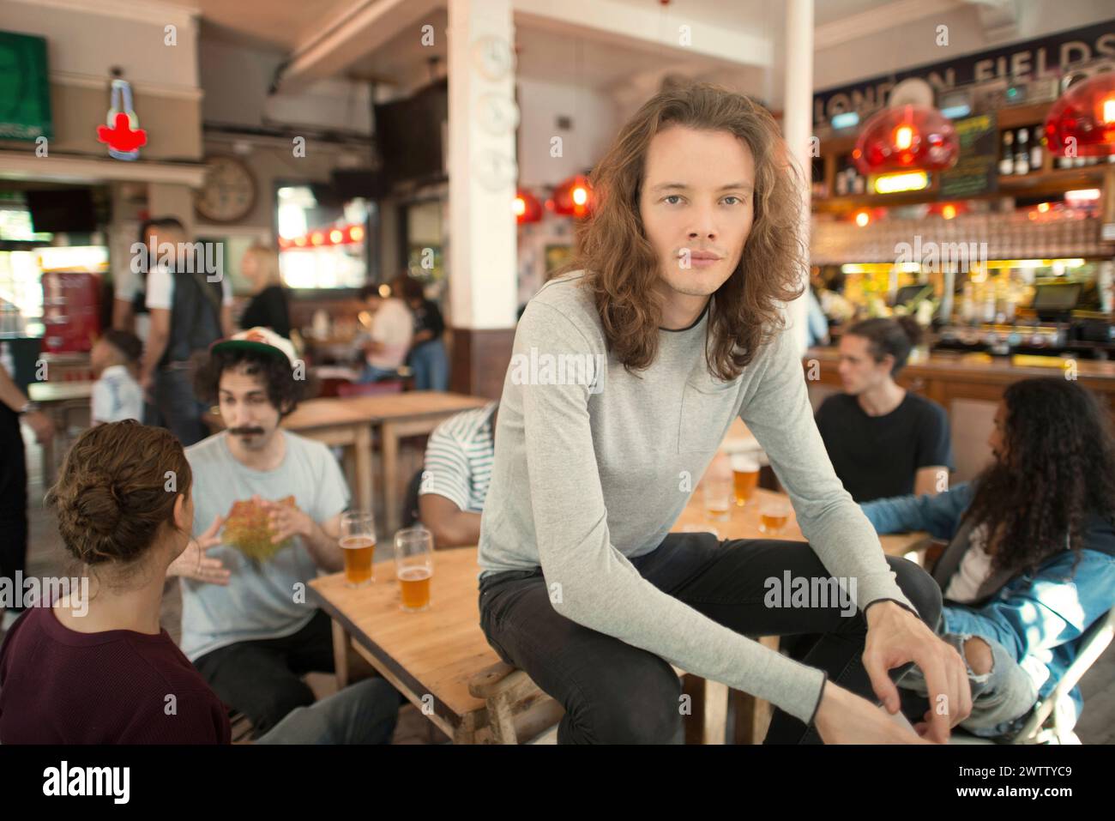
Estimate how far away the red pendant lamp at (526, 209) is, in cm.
658.2
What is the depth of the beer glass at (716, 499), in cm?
195.0
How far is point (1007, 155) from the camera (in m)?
5.668
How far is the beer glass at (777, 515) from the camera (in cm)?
182.1
